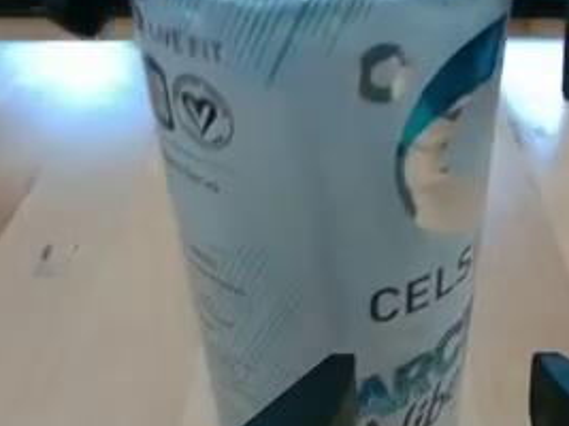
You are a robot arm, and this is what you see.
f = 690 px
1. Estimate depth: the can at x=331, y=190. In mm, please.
98 millimetres.
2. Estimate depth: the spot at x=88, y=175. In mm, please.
343 millimetres.
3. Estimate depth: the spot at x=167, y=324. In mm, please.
256 millimetres.
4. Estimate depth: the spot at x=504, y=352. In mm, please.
232 millimetres.
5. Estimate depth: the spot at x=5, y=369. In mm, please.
243 millimetres.
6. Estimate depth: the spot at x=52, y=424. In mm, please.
223 millimetres.
